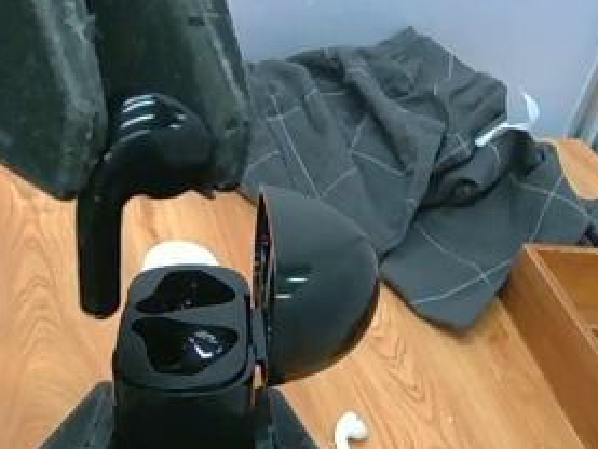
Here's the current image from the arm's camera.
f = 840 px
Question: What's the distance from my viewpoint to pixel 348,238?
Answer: Around 0.126 meters.

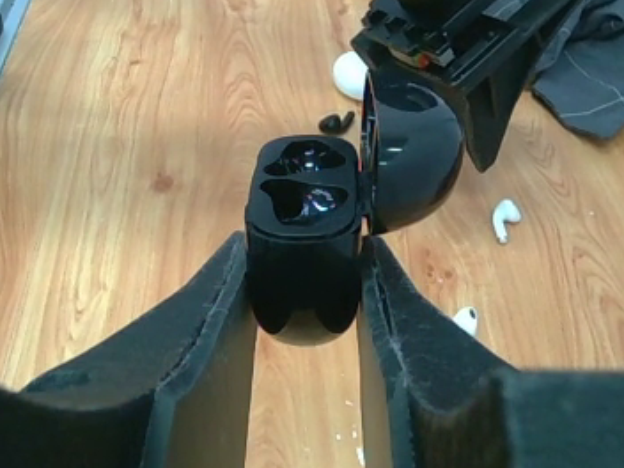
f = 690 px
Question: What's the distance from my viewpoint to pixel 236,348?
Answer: Around 0.110 meters.

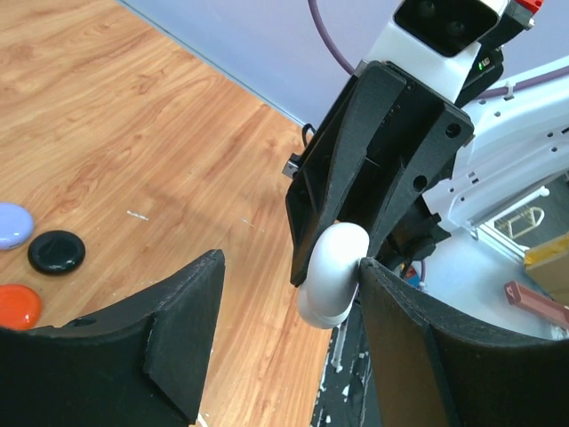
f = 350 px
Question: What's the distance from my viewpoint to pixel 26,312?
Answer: Around 0.301 meters.

